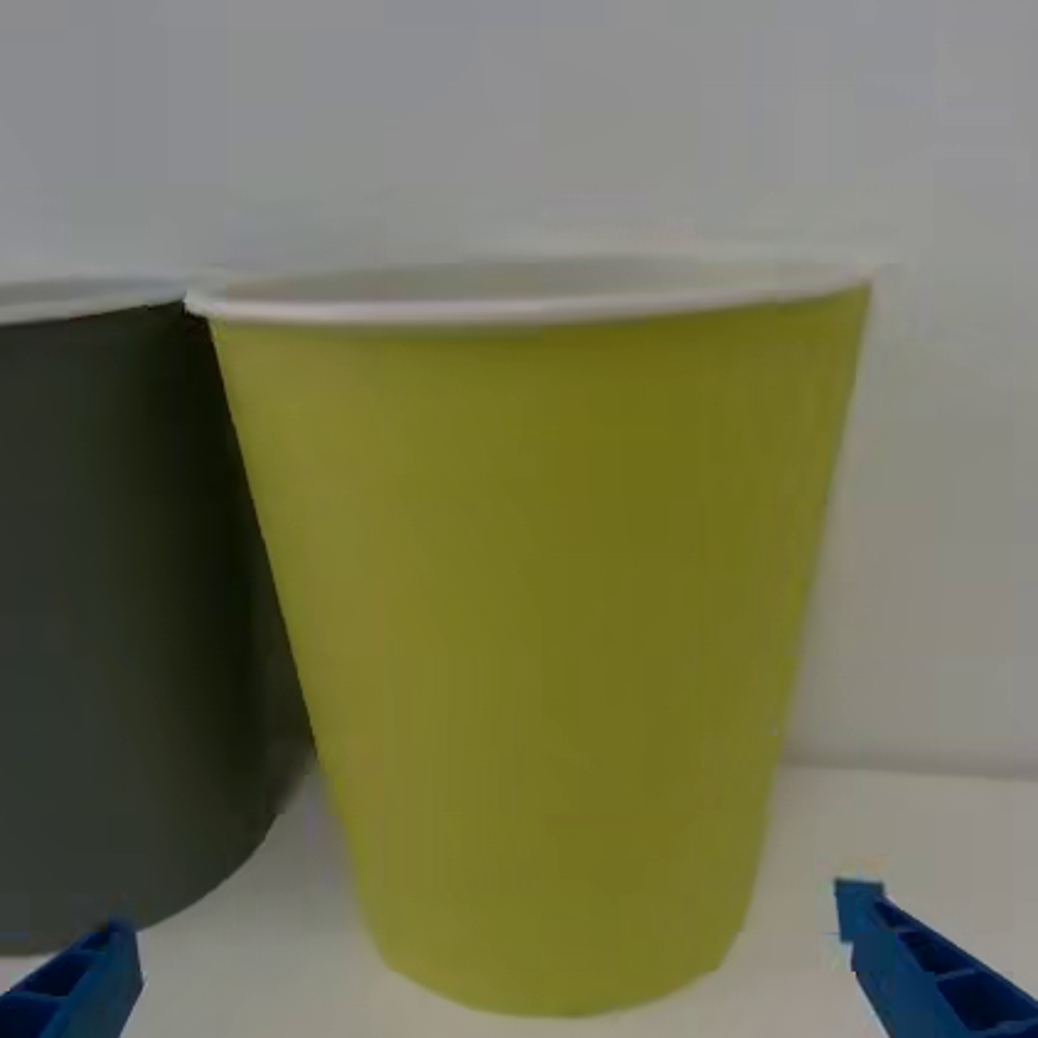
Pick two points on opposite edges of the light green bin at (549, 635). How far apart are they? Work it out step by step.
True size ≈ 28.4 cm
Edge pixels: (527, 263), (583, 1013)
Size in the image = √((583 - 527)² + (1013 - 263)²) = 752 px
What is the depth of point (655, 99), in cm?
35.4
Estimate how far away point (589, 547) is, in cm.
23.7
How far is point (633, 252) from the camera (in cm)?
37.8
